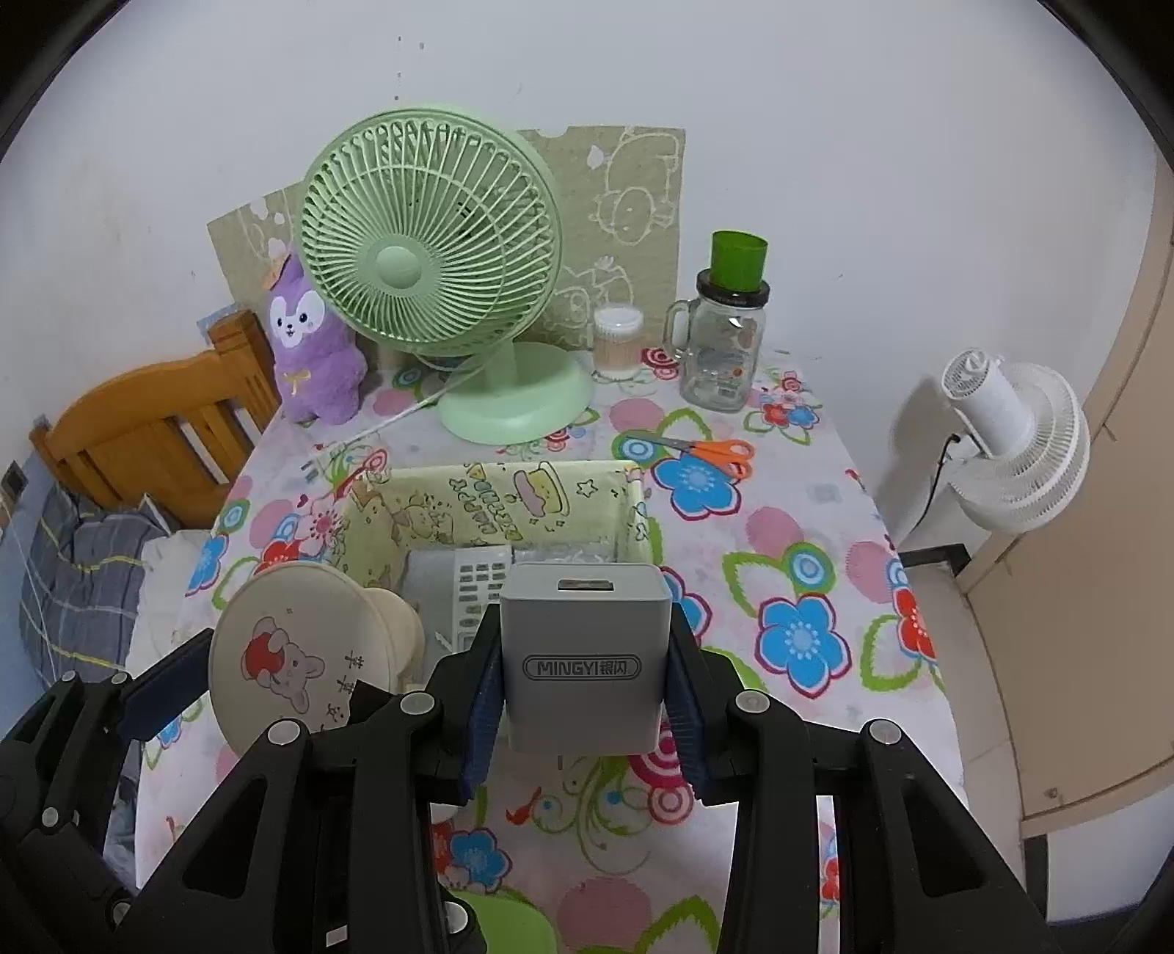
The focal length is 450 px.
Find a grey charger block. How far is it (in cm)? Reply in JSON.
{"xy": [584, 654], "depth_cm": 9.7}
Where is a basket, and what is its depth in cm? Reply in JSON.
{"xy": [485, 492], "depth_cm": 30.1}
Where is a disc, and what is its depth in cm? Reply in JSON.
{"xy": [294, 661], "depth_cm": 11.0}
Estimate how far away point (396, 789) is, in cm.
5.4
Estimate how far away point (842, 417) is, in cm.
66.2
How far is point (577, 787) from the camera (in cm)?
24.5
